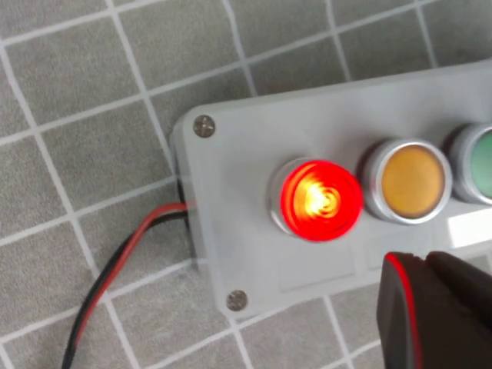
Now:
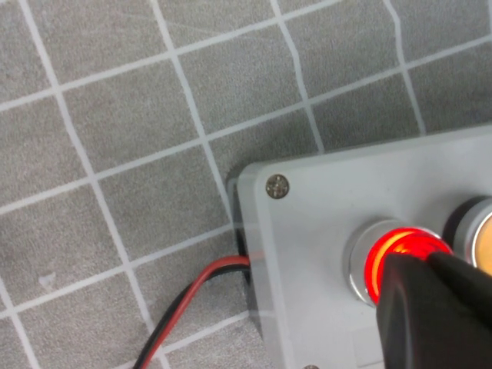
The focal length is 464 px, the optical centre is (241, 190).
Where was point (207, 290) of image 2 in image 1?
[151, 239]
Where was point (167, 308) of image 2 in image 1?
[111, 256]
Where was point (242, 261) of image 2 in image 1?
[181, 208]
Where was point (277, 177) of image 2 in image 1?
[204, 117]
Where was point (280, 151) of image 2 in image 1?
hidden
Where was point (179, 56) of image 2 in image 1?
[119, 14]
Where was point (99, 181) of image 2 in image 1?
[42, 133]
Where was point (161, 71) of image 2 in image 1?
[102, 27]
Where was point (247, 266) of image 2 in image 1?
[185, 211]
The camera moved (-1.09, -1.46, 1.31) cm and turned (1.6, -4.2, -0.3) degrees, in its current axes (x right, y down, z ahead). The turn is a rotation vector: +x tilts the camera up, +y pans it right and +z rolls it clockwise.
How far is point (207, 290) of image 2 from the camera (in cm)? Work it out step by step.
Same point in image 1: (151, 239)
Lens distortion: small
Corrected for the turn = (151, 239) rotated by (-1.6, 4.2, 0.3) degrees = (185, 251)
Disparity in y = 251 - 290 = -39 px
Pixels from centre = 251 - 190 = 61 px
Depth = (focal length * move down - pixels from centre * move ahead) / disparity = (464 * (-1.46) - 61 * 1.31) / (-39) = (-677.44 - 79.91) / (-39) = -757.35 / (-39) = 19.4 cm
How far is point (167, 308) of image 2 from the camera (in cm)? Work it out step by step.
Same point in image 1: (111, 256)
Lens distortion: small
Corrected for the turn = (111, 256) rotated by (-1.6, 4.2, 0.3) degrees = (146, 267)
Disparity in y = 267 - 308 = -41 px
Pixels from centre = 267 - 190 = 77 px
Depth = (focal length * move down - pixels from centre * move ahead) / disparity = (464 * (-1.46) - 77 * 1.31) / (-41) = (-677.44 - 100.87) / (-41) = -778.31 / (-41) = 19.0 cm
